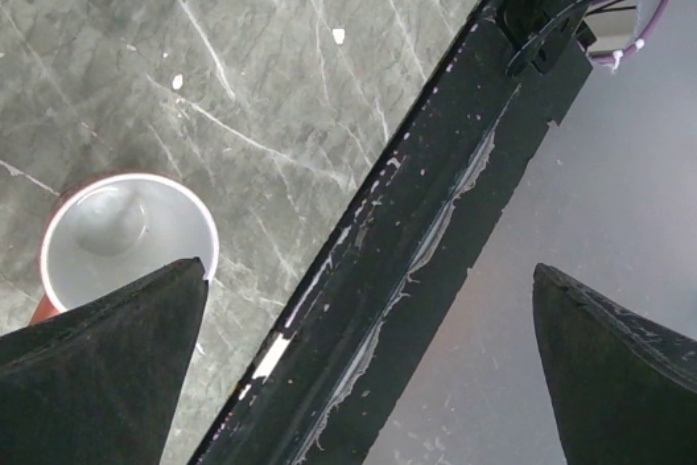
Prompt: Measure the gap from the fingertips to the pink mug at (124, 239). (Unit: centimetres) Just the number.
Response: 21.3

